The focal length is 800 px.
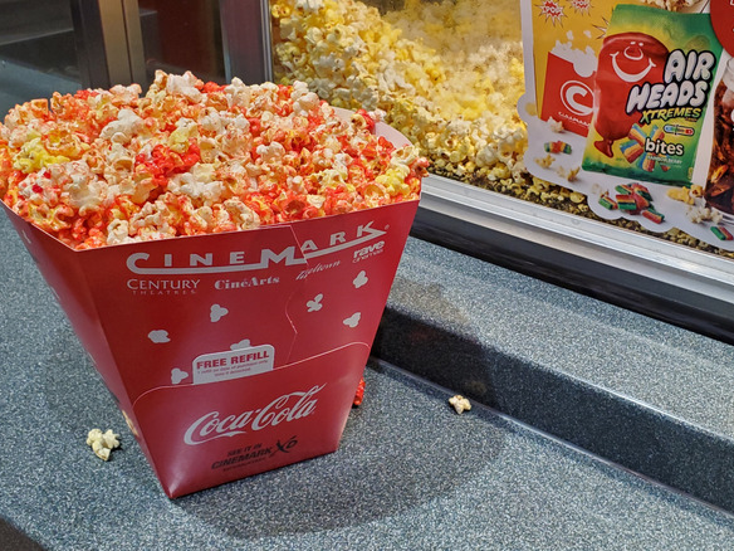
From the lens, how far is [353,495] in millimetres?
922

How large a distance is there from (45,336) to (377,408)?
485mm

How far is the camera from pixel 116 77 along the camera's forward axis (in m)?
1.34

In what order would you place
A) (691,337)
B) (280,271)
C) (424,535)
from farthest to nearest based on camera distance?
1. (691,337)
2. (424,535)
3. (280,271)

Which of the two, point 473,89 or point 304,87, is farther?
point 473,89

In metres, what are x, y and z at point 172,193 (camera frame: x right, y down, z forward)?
(-0.18, -0.08, 0.75)

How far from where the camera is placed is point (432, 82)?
1247mm

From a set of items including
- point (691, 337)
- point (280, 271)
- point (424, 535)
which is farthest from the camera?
point (691, 337)

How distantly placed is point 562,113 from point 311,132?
41 centimetres

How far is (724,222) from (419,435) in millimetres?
482

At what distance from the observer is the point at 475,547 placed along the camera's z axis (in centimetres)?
85

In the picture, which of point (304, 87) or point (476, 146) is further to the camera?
point (476, 146)

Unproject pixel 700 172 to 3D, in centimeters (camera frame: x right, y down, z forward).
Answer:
(43, -13, 100)

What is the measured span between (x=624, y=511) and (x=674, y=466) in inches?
3.6

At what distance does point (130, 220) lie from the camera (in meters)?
0.73

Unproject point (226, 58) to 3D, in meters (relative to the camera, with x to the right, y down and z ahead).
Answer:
(-0.24, -0.37, 1.37)

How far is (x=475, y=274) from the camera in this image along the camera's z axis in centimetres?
120

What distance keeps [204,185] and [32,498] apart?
41cm

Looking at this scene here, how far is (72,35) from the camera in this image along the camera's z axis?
1.46 metres

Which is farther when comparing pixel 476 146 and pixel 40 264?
pixel 476 146

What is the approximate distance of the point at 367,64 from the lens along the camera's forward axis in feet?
4.19

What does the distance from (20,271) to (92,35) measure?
40 cm

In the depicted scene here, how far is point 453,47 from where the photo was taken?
1.20m
